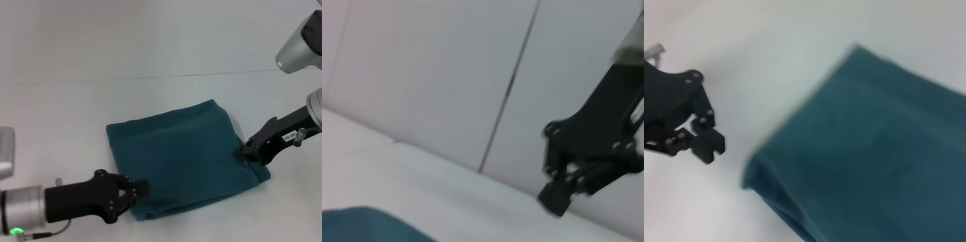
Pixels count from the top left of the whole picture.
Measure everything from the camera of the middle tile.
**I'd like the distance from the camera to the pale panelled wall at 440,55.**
81.8 centimeters.

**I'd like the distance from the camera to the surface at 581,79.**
73.6 centimeters.

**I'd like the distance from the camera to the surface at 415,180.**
65.8 centimeters.

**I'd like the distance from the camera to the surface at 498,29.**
77.7 centimeters.

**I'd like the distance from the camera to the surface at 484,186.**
74.1 centimeters.

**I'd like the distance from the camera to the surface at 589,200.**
74.6 centimeters.

